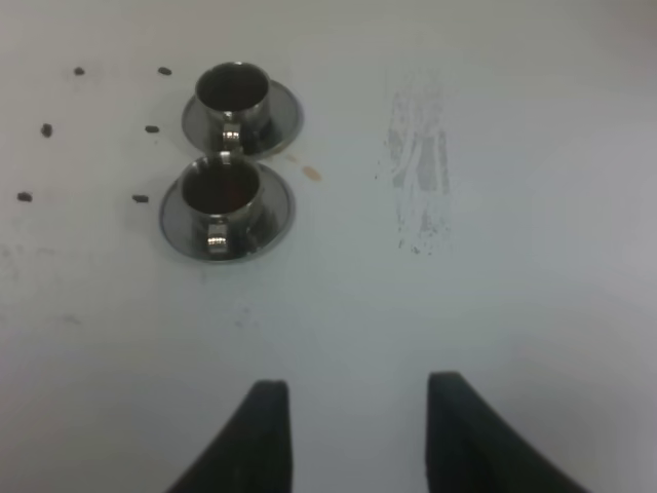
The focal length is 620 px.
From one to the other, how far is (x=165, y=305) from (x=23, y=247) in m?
0.115

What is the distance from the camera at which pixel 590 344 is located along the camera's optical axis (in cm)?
37.4

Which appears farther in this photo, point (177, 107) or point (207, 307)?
point (177, 107)

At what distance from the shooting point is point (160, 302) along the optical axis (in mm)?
401

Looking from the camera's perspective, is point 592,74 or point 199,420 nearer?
point 199,420

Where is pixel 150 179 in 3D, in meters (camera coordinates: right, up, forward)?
(-0.130, 0.053, 0.458)

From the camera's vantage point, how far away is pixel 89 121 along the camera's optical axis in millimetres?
489

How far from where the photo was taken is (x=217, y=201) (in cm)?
43.8

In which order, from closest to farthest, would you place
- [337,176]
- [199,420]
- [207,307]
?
[199,420], [207,307], [337,176]

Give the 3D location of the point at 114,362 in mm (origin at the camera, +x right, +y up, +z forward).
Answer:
(-129, -68, 378)

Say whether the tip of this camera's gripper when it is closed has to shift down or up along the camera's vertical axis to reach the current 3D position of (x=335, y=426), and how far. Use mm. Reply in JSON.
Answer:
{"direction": "down", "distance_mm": 69}

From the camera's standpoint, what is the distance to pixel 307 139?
47.9 centimetres

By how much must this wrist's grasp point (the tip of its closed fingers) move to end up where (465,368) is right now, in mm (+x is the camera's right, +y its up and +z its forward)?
(78, -39, 247)

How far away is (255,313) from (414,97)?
0.227 meters

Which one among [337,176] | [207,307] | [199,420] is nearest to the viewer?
[199,420]

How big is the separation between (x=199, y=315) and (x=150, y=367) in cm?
4.3

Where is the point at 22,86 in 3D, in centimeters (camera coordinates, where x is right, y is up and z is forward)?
(-24.8, 13.4, 51.0)

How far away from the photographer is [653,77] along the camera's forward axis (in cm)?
50.0

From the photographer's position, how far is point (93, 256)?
422 mm

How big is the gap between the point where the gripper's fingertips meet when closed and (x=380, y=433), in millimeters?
239

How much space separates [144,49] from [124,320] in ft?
0.851

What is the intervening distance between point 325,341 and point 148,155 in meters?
0.207

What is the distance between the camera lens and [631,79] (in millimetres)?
500

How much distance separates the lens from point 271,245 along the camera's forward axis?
1.376 ft

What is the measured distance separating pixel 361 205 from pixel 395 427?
16.1cm

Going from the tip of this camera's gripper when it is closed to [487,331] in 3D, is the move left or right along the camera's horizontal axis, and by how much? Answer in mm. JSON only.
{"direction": "right", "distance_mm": 94}

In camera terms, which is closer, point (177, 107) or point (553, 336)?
point (553, 336)
